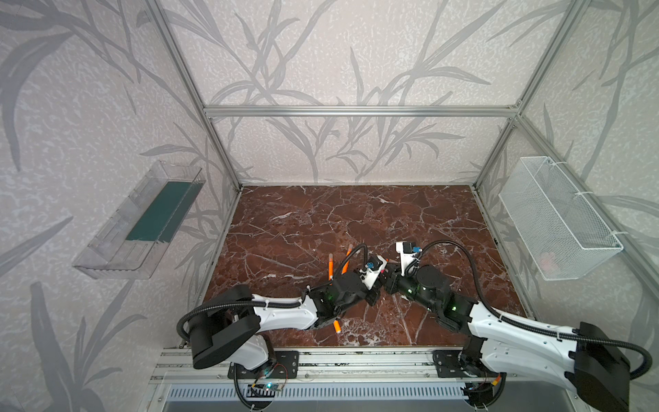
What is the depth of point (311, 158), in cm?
116.7
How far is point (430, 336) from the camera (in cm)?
80.9
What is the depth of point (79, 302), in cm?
54.6
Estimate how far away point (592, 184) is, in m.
0.708
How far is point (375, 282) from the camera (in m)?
0.694
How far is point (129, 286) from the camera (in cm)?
67.1
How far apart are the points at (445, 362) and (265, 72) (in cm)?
110.1
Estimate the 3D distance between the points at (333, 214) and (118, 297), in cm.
73.8
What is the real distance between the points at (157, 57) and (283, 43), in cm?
37.9
